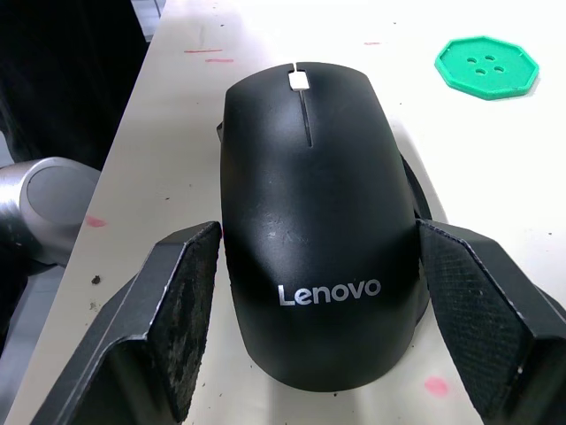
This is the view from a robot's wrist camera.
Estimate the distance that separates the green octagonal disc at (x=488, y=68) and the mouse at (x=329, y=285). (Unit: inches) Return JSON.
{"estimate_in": 5.9}
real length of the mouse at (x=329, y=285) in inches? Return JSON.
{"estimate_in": 4.4}
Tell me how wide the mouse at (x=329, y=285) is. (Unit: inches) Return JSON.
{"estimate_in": 2.4}
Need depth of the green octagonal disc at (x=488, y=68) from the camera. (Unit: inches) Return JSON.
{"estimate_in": 6.7}
